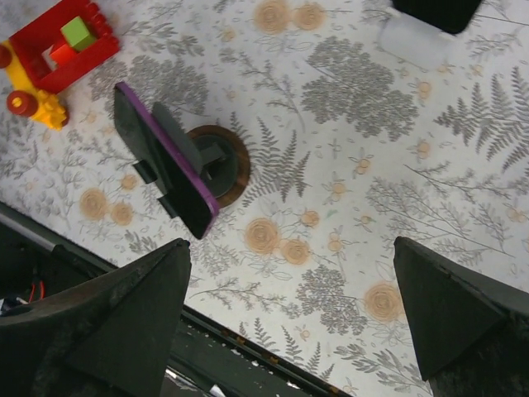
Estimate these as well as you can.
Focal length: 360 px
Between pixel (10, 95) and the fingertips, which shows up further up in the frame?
Pixel (10, 95).
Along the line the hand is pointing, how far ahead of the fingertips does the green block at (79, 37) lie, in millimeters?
~313 mm.
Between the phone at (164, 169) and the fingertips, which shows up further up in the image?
The phone at (164, 169).
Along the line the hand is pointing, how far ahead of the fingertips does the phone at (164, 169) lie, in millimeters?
~139 mm.
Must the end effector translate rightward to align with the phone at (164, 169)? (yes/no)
No.
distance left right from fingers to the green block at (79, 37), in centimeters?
23.8 cm left.
